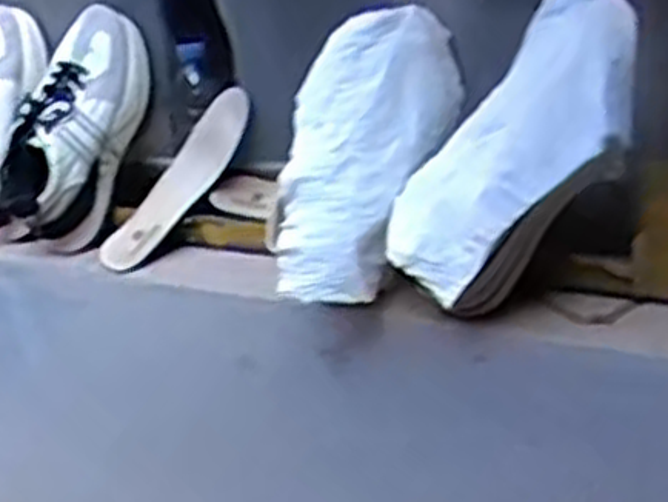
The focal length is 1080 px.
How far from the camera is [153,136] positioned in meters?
1.236

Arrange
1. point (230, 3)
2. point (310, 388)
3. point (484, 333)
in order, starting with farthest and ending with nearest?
point (230, 3), point (310, 388), point (484, 333)

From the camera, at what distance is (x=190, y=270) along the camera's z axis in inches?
44.22

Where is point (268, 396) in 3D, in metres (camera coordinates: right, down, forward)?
(-0.064, 0.143, 1.059)

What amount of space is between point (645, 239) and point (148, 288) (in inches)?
20.07

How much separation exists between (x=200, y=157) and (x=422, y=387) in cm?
39.9

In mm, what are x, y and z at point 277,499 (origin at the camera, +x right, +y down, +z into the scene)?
(-58, 259, 1116)

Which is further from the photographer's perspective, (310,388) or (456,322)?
(310,388)

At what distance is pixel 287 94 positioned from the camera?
3.700 feet

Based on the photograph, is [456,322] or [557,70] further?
[456,322]

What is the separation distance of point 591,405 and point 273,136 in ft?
1.514

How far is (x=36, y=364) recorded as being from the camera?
129.7cm

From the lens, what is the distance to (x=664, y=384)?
82.0cm

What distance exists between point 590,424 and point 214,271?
42.7 cm

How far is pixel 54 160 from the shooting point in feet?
3.828

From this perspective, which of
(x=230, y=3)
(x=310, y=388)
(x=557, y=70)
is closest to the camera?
(x=557, y=70)

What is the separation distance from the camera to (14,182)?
1198 mm

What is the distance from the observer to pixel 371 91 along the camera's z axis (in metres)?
0.942

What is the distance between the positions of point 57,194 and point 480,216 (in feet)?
1.782

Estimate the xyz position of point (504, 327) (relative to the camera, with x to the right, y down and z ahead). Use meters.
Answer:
(0.140, 0.063, 0.894)

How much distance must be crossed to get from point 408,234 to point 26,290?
578mm

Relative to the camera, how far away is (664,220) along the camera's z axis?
0.862m
